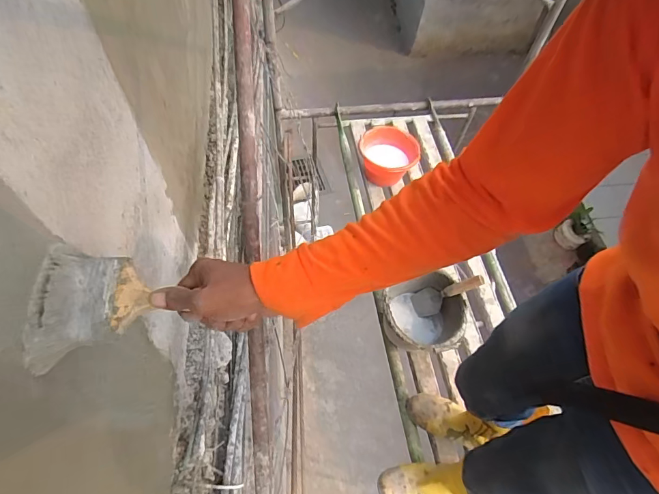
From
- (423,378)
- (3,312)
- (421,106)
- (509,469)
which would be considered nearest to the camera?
(3,312)

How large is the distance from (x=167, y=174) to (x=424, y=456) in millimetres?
1091

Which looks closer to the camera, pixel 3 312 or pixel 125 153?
pixel 3 312

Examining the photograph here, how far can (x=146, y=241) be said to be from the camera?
73.6 cm

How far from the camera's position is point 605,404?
432mm

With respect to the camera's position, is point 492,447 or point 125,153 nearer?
point 125,153

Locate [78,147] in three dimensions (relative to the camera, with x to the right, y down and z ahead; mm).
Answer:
(-323, -127, 515)

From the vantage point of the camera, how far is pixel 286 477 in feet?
7.178

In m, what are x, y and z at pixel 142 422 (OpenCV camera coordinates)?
(-0.312, 0.292, 0.667)

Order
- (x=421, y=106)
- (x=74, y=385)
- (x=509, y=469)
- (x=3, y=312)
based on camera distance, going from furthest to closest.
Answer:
(x=421, y=106), (x=509, y=469), (x=74, y=385), (x=3, y=312)

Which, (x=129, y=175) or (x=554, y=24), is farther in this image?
(x=554, y=24)

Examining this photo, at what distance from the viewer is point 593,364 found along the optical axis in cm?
52.7

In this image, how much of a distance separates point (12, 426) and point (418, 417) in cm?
109.7

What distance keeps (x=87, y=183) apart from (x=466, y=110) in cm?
221.7

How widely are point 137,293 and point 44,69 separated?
273 millimetres

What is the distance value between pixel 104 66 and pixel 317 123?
1.615 metres

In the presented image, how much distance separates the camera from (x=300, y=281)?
0.411 metres

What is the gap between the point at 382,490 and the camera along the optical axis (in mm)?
1135

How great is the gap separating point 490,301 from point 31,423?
4.833 ft

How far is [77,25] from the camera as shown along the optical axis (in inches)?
20.95

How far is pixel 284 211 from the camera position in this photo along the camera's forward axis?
292.3 cm

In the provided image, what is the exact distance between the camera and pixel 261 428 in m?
0.506

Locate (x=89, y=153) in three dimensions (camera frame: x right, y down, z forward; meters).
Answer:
(-0.325, -0.127, 0.544)
